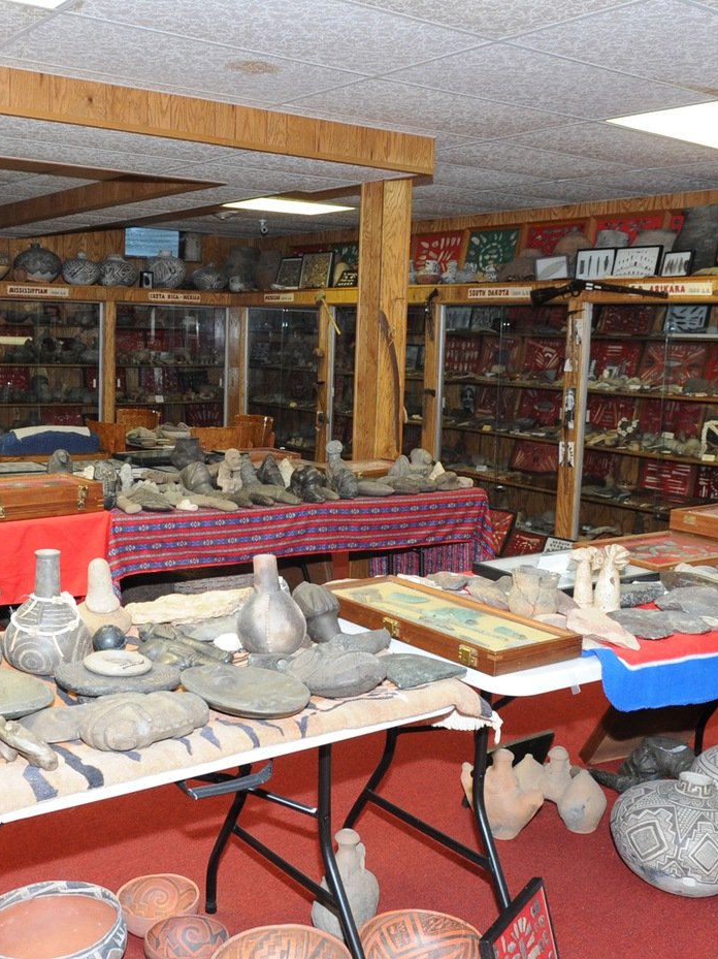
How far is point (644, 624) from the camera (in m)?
2.855
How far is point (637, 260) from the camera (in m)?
6.795
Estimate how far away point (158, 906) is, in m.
2.695
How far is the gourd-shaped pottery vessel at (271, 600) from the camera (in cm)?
248.4
